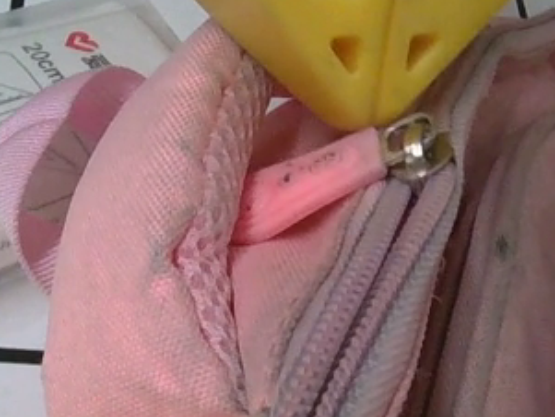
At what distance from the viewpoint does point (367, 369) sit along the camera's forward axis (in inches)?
3.47

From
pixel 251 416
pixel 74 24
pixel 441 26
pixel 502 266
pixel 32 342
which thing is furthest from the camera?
pixel 74 24

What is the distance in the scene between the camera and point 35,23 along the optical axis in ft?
0.754

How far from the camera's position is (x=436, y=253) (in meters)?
0.105

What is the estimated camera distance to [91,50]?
8.93 inches

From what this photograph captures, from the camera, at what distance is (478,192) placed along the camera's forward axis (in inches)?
6.26

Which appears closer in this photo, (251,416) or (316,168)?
(251,416)

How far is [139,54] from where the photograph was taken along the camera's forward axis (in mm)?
233

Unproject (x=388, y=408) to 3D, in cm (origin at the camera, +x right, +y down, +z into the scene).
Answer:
(1.3, 2.4, 8.7)

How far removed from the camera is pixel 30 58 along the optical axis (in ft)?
0.715

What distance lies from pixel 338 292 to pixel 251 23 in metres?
0.043

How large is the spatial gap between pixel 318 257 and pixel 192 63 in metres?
0.038

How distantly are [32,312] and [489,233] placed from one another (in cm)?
11.5

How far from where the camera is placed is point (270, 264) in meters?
0.110

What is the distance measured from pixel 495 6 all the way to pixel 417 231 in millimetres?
38

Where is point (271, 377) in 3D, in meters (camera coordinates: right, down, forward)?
(-0.001, 0.021, 0.089)

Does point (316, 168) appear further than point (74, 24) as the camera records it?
No

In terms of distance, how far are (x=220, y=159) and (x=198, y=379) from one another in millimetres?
35

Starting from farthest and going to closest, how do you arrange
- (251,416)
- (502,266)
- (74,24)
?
(74,24), (502,266), (251,416)

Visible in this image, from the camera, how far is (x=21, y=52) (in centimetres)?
21.9

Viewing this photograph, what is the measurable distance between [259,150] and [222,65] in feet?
0.056

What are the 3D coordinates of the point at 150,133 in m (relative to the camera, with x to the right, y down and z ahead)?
(-0.019, -0.011, 0.112)

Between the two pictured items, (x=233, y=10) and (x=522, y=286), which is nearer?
(x=233, y=10)
